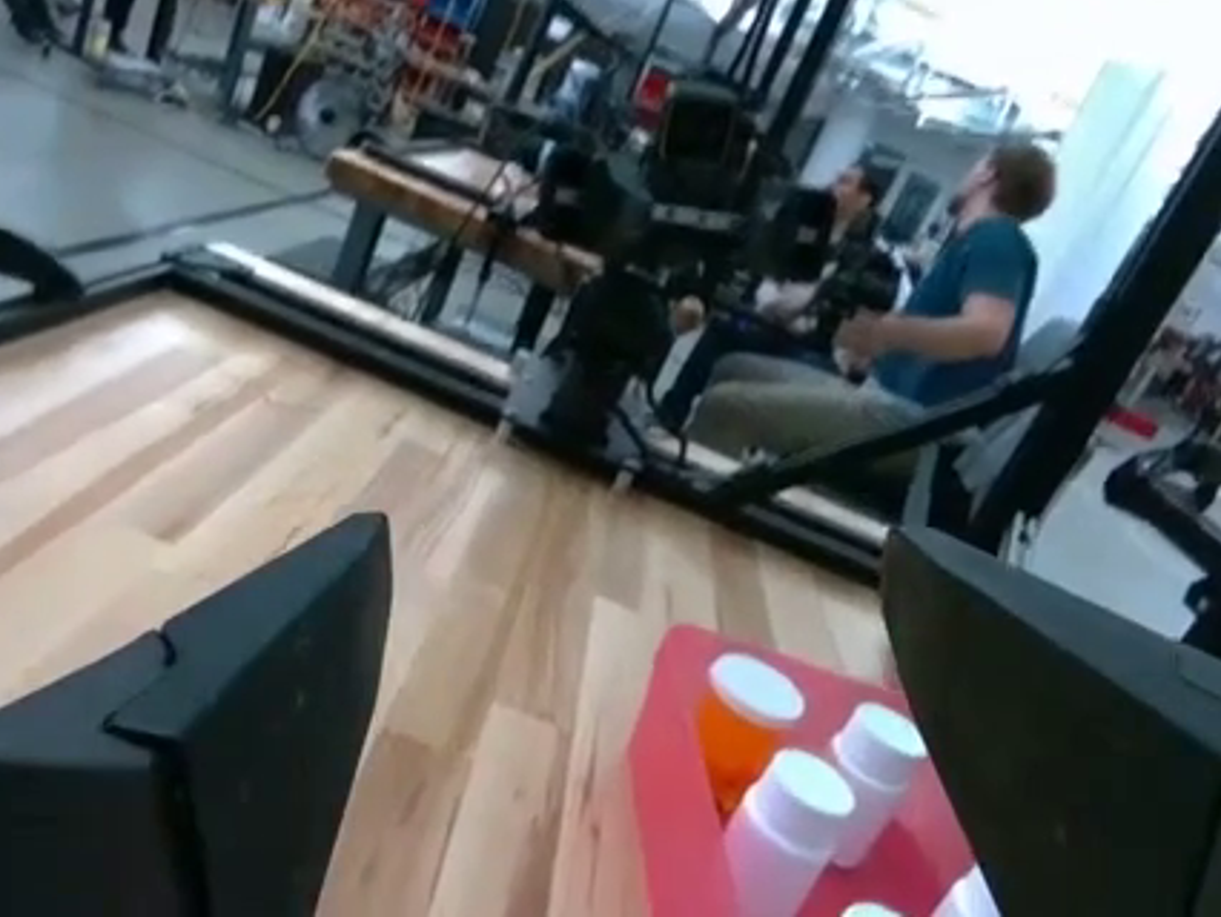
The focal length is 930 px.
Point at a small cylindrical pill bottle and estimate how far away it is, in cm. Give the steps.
Pixel: (781, 832)
Edges: (737, 812), (823, 863)
Apparent span = sqrt((823 - 737)**2 + (863 - 812)**2) = 100 px
Physical span ~ 3.8 cm
Depth = focal length * physical span / apparent span = 930 * 3.8 / 100 = 35.3 cm
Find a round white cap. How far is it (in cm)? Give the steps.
Pixel: (755, 689)
Edges: (713, 662), (799, 719)
Apparent span = sqrt((799 - 713)**2 + (719 - 662)**2) = 103 px
Physical span ~ 4.6 cm
Depth = focal length * physical span / apparent span = 930 * 4.6 / 103 = 41.5 cm
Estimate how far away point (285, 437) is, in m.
0.621
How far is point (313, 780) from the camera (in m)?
0.084
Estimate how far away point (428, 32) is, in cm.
412.4
